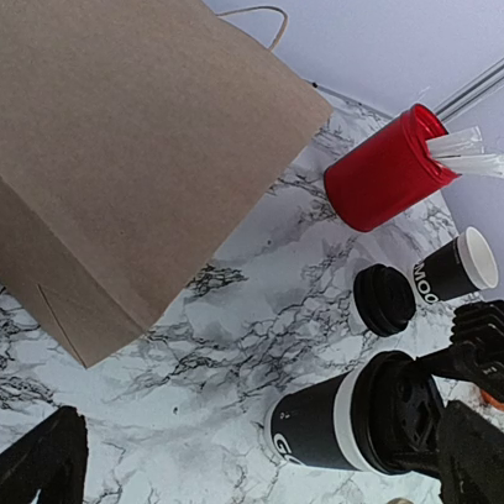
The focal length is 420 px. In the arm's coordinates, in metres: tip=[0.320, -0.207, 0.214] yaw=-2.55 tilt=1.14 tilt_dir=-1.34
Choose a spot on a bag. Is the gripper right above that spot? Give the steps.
Bag: at (89, 145)
Spot straight below the gripper: (71, 438)
Offset right in the image ≈ -0.044 m, after correcting for the viewing angle (in raw pixels, the point is right of the landing spot)
Offset up in the image ≈ 0.145 m
Image right, in the arm's axes = (cos(yaw), sin(yaw)) = (cos(-2.55), sin(-2.55)) = (-0.830, -0.558)
Image up, in the arm's axes = (-sin(yaw), cos(yaw)) = (0.558, -0.830)
Move = offset right × image right + offset up × image up = -0.044 × (-0.830, -0.558) + 0.145 × (0.558, -0.830) = (0.117, -0.096) m
Target = tip + move = (0.320, -0.207) + (0.117, -0.096) = (0.437, -0.303) m
Distance to move = √(0.117² + (-0.096)²) = 0.151 m
Lined up (within 0.02 m)? 0.151 ≥ 0.02, so no
